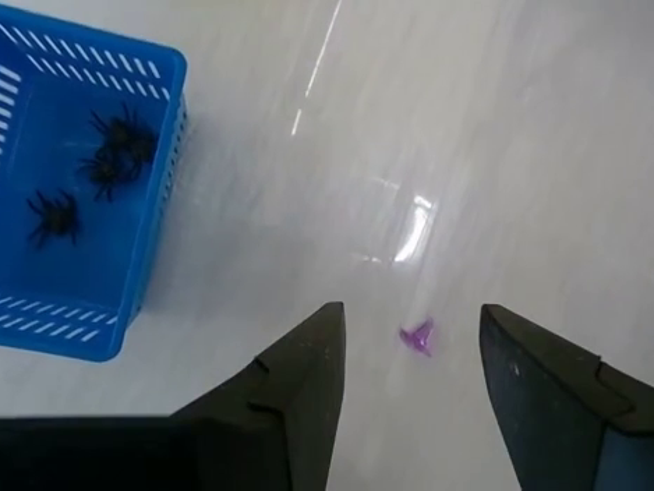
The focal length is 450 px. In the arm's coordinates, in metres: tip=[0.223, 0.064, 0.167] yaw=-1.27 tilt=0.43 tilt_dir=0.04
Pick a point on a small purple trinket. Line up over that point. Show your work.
Small purple trinket: pixel (417, 336)
Where the gripper would land: (357, 294)
Error right in the picture ≈ 0.038 m
Error up in the picture ≈ -0.027 m
Picture right, in the arm's axes = (cos(yaw), sin(yaw)) = (cos(-1.27), sin(-1.27)) = (0.296, -0.955)
Picture up, in the arm's axes = (-sin(yaw), cos(yaw)) = (0.955, 0.296)
Move = error right × picture right + error up × picture up = 0.038 × (0.296, -0.955) + (-0.027) × (0.955, 0.296) = (-0.015, -0.044) m
New position = tip + move = (0.223, 0.064) + (-0.015, -0.044) = (0.208, 0.020) m
Distance to move = √((-0.015)² + (-0.044)²) = 0.046 m
Lined up already (within 0.02 m)? 0.046 ≥ 0.02, so no
